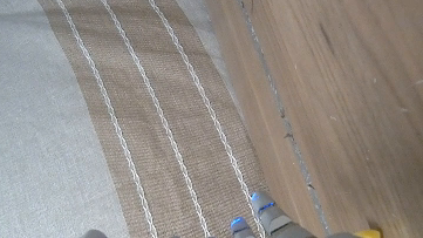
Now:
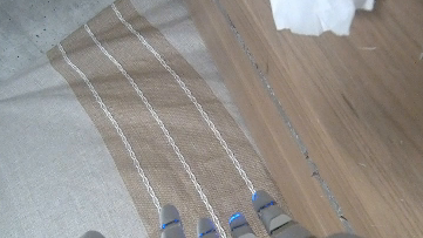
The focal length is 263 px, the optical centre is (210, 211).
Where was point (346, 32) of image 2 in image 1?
out of view
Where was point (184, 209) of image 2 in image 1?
[157, 166]
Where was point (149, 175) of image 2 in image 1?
[123, 125]
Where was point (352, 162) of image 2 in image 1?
[323, 115]
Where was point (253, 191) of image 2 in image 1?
[232, 159]
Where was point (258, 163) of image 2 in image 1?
[240, 128]
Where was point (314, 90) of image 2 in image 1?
[293, 25]
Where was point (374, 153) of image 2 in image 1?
[345, 100]
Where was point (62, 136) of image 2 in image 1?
[32, 70]
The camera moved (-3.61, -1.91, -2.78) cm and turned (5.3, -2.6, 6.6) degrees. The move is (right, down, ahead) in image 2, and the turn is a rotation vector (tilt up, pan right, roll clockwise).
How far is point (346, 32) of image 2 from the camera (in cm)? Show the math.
Match in image 1: out of view, so can't triangulate
Estimated depth: about 16.4 cm
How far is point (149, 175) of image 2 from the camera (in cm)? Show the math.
Match in image 1: (123, 125)
Lens distortion: small, but non-square pixels can throw off triangulation
Estimated depth: about 65.1 cm
